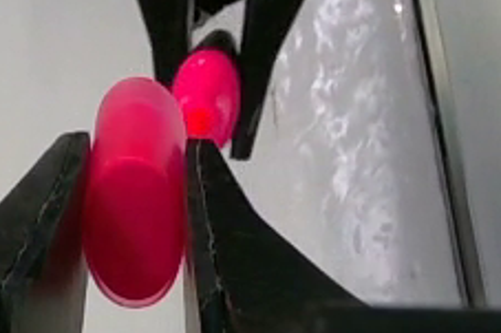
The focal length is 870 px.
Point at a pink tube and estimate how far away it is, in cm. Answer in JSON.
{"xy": [135, 203], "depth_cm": 10.8}
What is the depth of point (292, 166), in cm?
50.0
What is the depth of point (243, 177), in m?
0.52
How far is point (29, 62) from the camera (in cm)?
65.1
